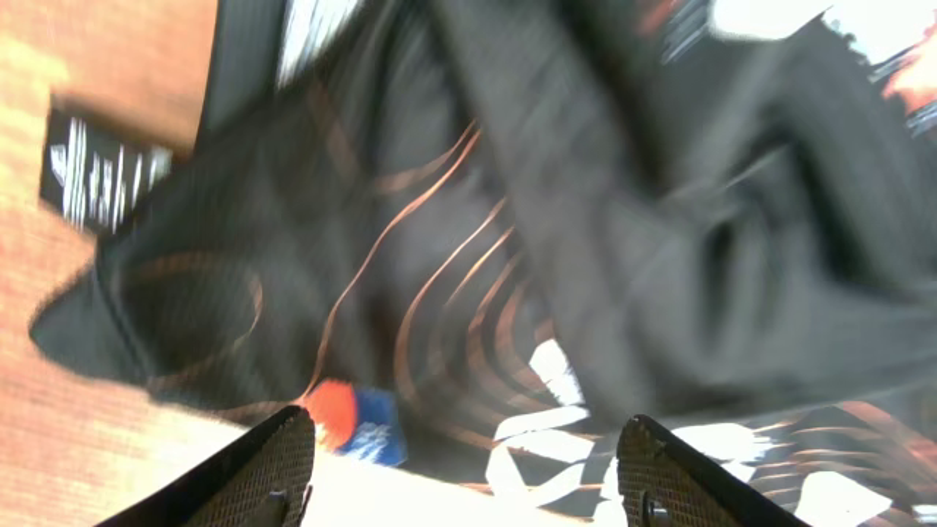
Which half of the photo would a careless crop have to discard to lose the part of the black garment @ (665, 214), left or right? right
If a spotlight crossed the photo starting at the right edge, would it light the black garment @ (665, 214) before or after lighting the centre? before
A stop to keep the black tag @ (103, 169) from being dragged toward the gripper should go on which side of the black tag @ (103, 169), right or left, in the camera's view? right
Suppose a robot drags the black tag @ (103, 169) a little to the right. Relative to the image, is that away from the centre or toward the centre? toward the centre
